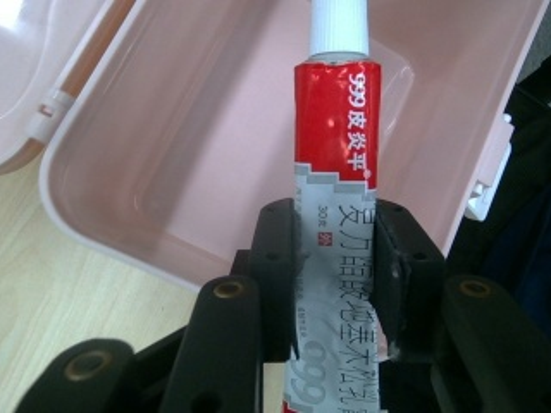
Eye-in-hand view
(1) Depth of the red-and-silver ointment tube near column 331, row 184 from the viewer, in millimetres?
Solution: About 95 millimetres
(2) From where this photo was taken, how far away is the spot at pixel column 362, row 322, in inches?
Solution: About 3.7 inches
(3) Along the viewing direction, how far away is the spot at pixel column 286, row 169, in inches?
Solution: About 11.0 inches
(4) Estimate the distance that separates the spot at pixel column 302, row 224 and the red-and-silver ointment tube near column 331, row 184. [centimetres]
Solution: About 1.3 centimetres
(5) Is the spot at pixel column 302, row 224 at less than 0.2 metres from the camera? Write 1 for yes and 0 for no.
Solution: 1
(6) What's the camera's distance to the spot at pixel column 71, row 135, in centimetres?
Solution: About 14.4 centimetres
